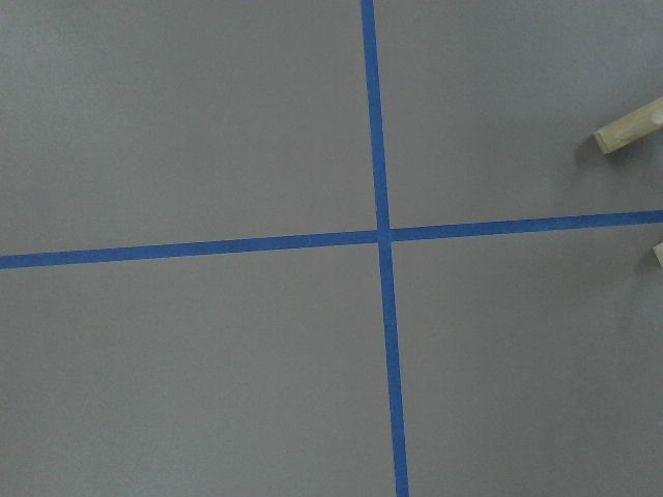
range to the surface at (530, 212):
37.2 centimeters
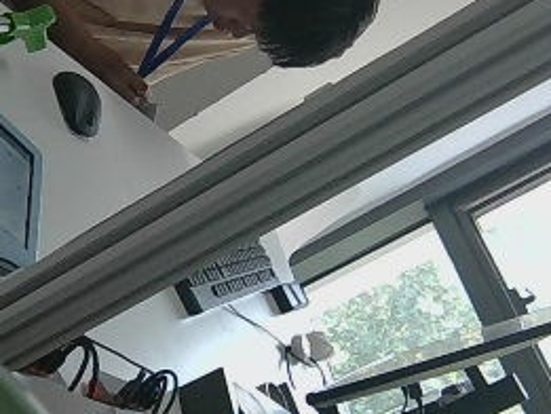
range to the surface at (178, 246):
58.6 centimeters
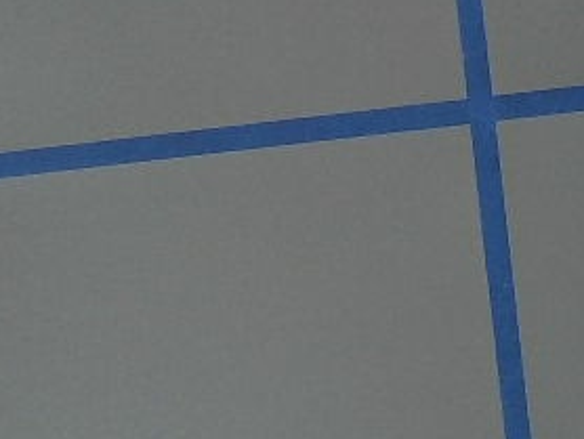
range to the surface at (509, 154):
37.4 centimeters
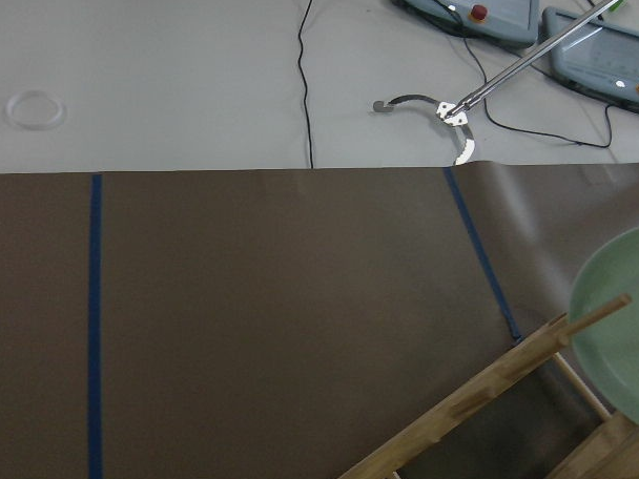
range to the surface at (335, 59):
82.3 centimeters
